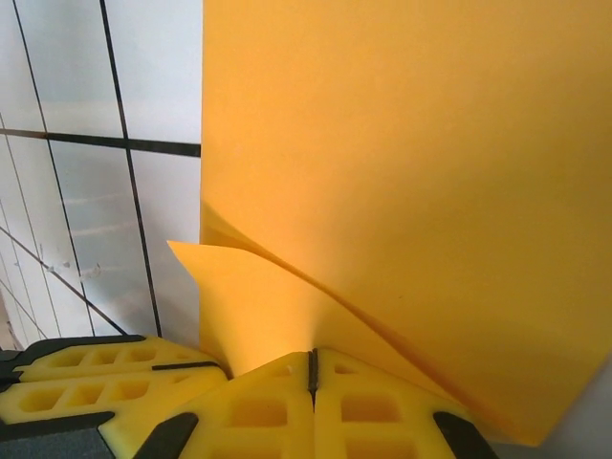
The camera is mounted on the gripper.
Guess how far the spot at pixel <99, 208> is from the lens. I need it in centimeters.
Looks like 18 centimeters.

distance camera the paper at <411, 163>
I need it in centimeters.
That's 7 centimeters.

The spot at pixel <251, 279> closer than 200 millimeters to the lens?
yes

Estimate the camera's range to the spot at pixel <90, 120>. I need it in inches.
Depth: 6 inches.

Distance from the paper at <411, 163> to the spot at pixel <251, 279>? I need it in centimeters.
The distance is about 6 centimeters.

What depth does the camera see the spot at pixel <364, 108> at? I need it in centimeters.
7 centimeters or so.

